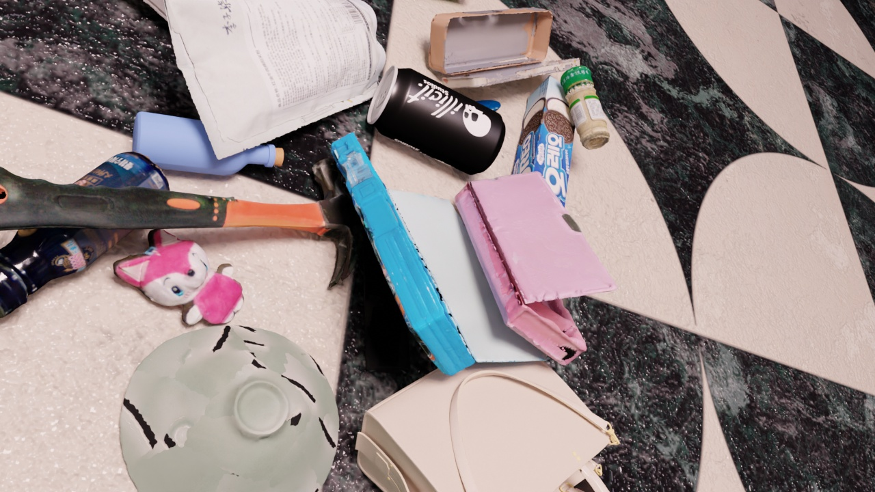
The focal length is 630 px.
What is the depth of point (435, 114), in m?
0.682
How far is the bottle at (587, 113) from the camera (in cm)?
81.8
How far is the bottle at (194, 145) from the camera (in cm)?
58.1
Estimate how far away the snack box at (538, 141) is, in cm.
81.5
